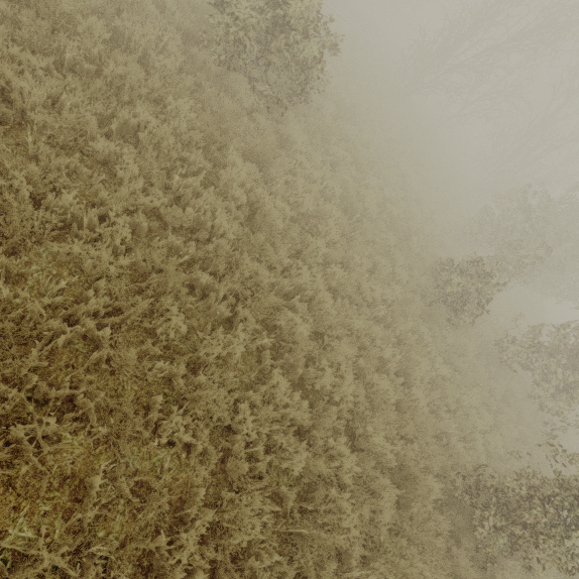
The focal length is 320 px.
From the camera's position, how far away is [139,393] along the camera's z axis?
3801mm

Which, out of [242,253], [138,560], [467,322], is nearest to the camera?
[138,560]

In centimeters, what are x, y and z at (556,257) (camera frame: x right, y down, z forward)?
(1249, -151, 1493)

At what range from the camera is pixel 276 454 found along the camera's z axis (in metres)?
4.62

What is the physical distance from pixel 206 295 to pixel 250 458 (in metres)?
2.37

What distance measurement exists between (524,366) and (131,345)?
1211 cm

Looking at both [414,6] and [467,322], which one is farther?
[414,6]

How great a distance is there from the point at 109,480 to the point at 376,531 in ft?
13.4

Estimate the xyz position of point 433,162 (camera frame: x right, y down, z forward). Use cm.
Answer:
(899, -795, 1980)

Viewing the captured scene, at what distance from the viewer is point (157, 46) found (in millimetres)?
6392

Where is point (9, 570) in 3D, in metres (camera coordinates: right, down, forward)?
(-2.21, 2.21, 2.66)

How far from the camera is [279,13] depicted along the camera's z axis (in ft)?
23.3

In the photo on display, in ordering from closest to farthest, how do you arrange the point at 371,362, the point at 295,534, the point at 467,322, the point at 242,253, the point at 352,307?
the point at 295,534
the point at 242,253
the point at 371,362
the point at 352,307
the point at 467,322

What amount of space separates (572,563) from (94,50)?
439 inches

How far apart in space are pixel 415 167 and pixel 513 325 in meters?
9.38

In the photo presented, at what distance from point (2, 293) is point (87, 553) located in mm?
2532

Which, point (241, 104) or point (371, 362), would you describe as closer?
point (371, 362)

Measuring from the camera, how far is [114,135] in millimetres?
4821

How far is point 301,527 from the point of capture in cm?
416

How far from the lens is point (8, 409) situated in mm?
2835

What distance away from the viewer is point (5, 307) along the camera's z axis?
330 cm

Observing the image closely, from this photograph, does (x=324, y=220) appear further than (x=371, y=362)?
Yes

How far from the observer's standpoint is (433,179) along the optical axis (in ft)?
57.3
